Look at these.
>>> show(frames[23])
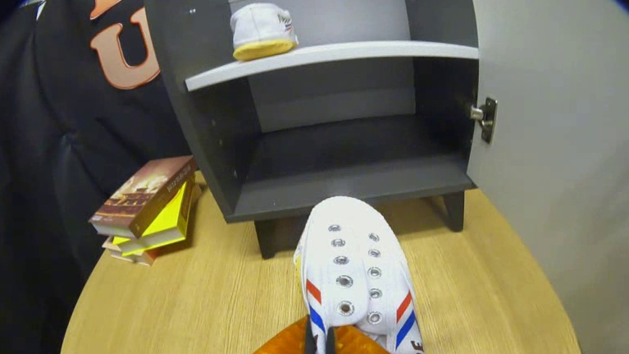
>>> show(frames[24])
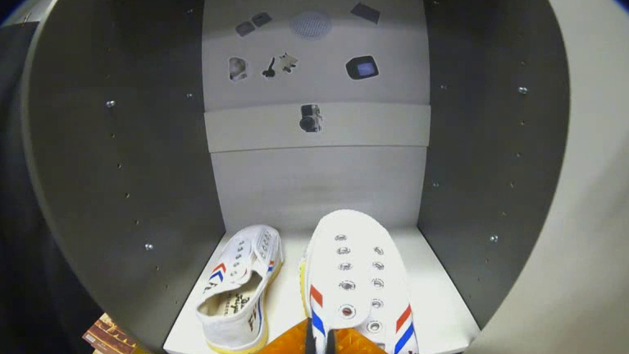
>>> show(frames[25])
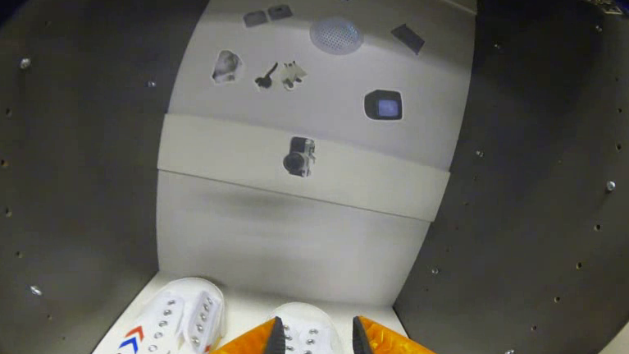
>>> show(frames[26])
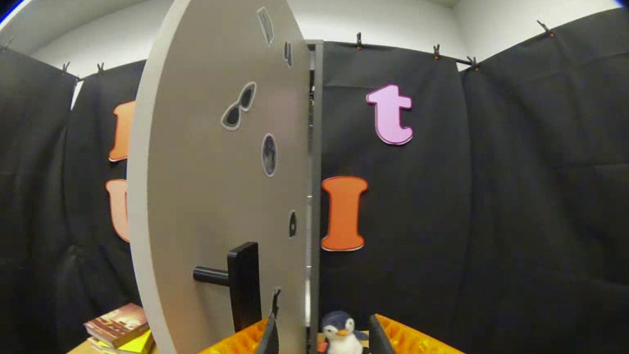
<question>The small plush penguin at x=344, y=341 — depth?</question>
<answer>0.604 m</answer>
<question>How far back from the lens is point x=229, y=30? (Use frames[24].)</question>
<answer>0.349 m</answer>
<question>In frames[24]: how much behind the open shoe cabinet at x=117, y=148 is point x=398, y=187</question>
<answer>0.228 m</answer>
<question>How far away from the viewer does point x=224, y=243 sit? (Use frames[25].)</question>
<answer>0.301 m</answer>
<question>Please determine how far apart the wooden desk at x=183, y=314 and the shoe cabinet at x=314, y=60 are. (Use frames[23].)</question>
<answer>0.424 m</answer>
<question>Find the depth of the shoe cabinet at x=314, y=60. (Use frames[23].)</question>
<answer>0.230 m</answer>
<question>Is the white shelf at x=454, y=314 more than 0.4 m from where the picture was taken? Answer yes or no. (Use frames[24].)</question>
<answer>no</answer>
